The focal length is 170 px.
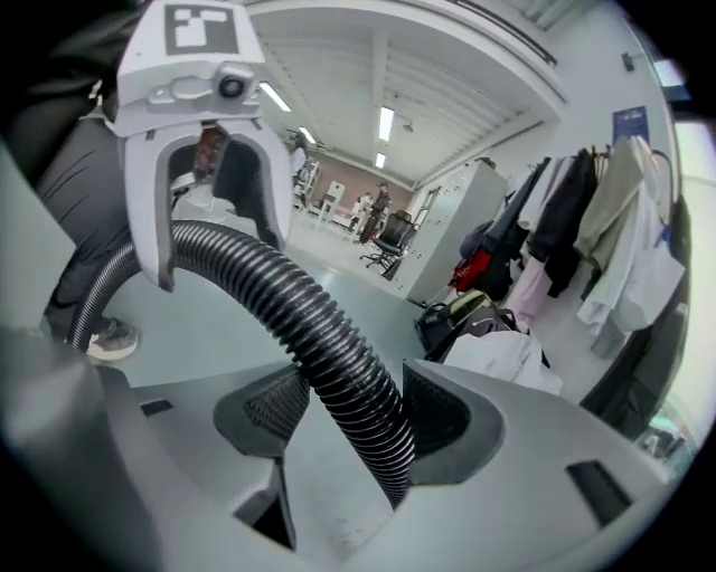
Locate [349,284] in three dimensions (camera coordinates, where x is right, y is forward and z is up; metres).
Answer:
(-0.036, 1.250, -0.032)

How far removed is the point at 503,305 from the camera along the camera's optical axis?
0.926m

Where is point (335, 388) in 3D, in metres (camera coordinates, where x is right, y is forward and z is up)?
(-0.010, 0.076, -0.055)

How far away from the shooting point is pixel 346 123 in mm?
3440

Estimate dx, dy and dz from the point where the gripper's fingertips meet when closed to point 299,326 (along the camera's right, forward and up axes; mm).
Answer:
(-20, -27, 30)

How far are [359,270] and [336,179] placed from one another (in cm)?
393.8

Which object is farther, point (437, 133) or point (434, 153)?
point (434, 153)

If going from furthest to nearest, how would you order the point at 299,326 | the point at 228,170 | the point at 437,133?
the point at 437,133, the point at 228,170, the point at 299,326

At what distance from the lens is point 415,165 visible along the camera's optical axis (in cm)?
438.9

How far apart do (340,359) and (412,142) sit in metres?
4.689

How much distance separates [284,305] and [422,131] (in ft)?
13.668

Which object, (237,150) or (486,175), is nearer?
(237,150)

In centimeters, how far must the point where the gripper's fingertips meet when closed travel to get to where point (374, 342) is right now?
71.2

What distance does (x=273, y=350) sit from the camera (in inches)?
20.24

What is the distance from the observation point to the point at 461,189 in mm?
1512

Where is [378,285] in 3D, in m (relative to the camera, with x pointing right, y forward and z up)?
(0.349, 2.415, -0.078)

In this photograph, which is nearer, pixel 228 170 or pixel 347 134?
pixel 228 170

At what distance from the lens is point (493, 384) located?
2.18 inches

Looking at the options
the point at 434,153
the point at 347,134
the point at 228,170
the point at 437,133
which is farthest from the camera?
the point at 347,134

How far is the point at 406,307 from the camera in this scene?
1.288m

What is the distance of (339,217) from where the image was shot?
4.911 meters

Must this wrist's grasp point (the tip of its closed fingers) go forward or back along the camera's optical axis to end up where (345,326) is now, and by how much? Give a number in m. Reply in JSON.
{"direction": "back", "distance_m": 0.020}

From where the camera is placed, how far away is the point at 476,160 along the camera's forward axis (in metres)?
1.359

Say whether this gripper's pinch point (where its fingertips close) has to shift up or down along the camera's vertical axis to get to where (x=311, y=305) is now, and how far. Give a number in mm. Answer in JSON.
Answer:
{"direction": "up", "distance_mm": 40}

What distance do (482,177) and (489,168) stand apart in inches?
5.51

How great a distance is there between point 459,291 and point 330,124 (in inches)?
208.67

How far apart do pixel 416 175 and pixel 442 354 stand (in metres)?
5.568
